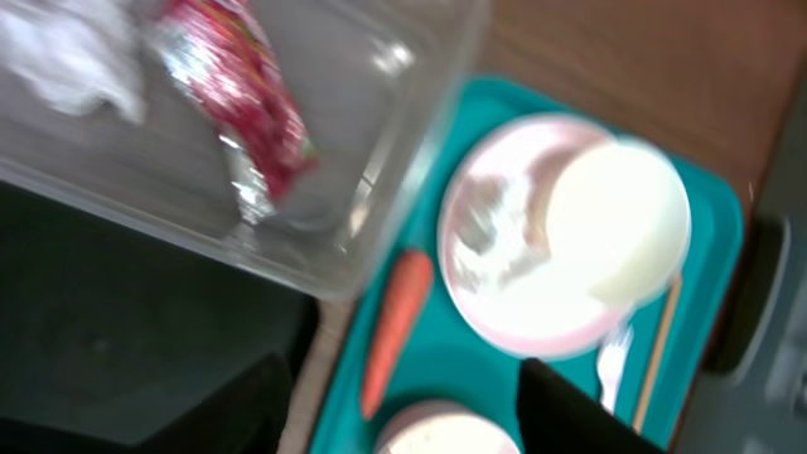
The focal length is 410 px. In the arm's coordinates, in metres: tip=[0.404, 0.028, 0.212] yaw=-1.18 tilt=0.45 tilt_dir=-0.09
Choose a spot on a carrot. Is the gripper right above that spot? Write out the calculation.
Carrot: at (407, 288)
Spot straight below the gripper: (353, 280)
Offset right in the picture ≈ 0.046 m
Offset up in the picture ≈ -0.021 m
Picture right, in the arm's axes = (cos(yaw), sin(yaw)) = (cos(-1.18), sin(-1.18)) = (0.381, -0.925)
Picture up, in the arm's axes = (-sin(yaw), cos(yaw)) = (0.925, 0.381)
Move = offset right · picture right + offset up · picture up = 0.046 · (0.381, -0.925) + (-0.021) · (0.925, 0.381) = (-0.002, -0.051) m
Target = tip + move = (0.404, 0.028) + (-0.002, -0.051) = (0.402, -0.023) m
Distance to move = √((-0.002)² + (-0.051)²) = 0.051 m
Lined up (within 0.02 m)? 0.051 ≥ 0.02, so no
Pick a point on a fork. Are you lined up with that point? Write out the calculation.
Fork: at (612, 357)
Spot straight below the gripper: (353, 280)
Offset right in the picture ≈ 0.232 m
Offset up in the picture ≈ -0.092 m
Picture right, in the arm's axes = (cos(yaw), sin(yaw)) = (cos(-1.18), sin(-1.18)) = (0.381, -0.925)
Picture up, in the arm's axes = (-sin(yaw), cos(yaw)) = (0.925, 0.381)
Move = offset right · picture right + offset up · picture up = 0.232 · (0.381, -0.925) + (-0.092) · (0.925, 0.381) = (0.003, -0.250) m
Target = tip + move = (0.404, 0.028) + (0.003, -0.250) = (0.407, -0.222) m
Distance to move = √(0.003² + (-0.250)²) = 0.250 m
Lined up (within 0.02 m)? 0.250 ≥ 0.02, so no
